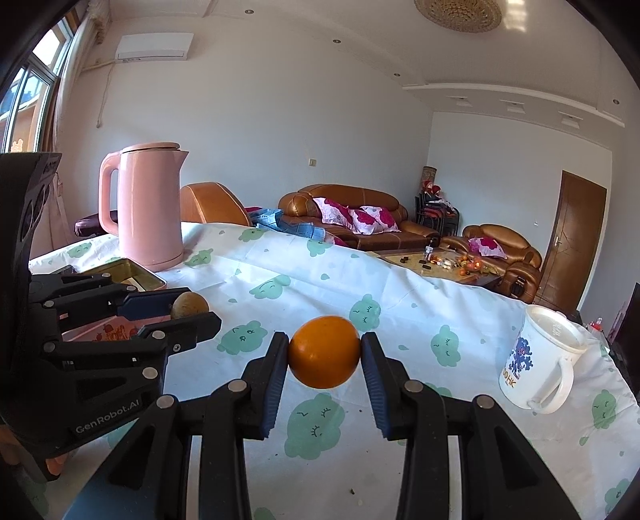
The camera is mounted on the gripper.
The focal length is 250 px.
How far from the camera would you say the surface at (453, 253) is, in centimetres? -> 216.6 cm
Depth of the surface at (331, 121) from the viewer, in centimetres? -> 267.9 cm
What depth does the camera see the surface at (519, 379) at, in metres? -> 0.183 m
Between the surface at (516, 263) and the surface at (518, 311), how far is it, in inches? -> 123.1 in
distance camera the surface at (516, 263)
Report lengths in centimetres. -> 247.4 cm
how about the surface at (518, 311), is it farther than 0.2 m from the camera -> yes
